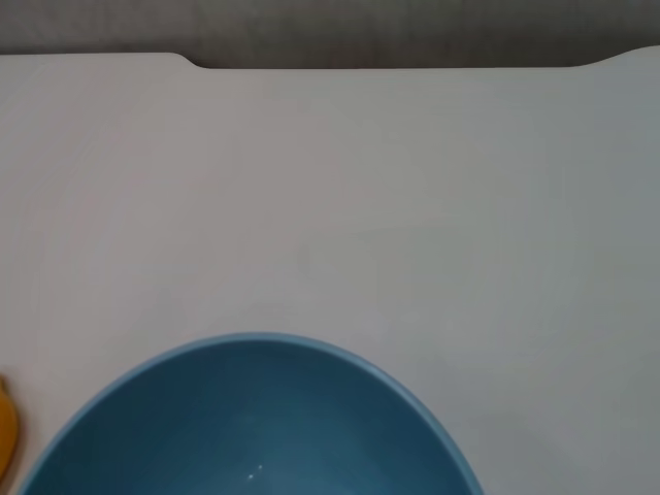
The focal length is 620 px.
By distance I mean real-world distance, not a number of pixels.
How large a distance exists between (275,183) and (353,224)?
75 millimetres

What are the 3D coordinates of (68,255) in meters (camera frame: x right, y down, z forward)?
(-0.191, 0.004, 0.449)

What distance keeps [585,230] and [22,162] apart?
17.80 inches

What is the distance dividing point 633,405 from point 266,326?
194 millimetres

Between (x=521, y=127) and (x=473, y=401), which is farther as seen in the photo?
(x=521, y=127)

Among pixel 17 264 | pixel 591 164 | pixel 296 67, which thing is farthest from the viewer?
pixel 296 67

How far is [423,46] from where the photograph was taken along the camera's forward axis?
50.4 centimetres

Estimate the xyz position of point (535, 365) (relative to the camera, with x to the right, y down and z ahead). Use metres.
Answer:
(0.097, 0.057, 0.308)

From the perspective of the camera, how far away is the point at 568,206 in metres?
0.36

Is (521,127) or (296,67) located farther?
(296,67)

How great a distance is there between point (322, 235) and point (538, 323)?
0.14m

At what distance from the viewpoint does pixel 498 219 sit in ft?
1.22

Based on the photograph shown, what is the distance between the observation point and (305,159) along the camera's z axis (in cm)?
44.8

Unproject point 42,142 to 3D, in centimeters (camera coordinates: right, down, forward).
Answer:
(-25.5, -9.2, 54.8)

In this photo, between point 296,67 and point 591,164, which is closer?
point 591,164

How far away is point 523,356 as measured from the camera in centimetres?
31.3

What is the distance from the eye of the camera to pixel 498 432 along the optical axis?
29.2cm

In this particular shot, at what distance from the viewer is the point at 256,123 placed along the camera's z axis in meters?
0.49

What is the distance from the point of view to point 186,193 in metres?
0.46

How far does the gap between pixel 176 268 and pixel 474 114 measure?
22.8 centimetres

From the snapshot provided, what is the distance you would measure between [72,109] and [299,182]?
0.864 ft

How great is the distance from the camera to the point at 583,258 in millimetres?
340

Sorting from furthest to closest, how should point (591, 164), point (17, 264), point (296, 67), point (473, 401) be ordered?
point (296, 67), point (17, 264), point (591, 164), point (473, 401)
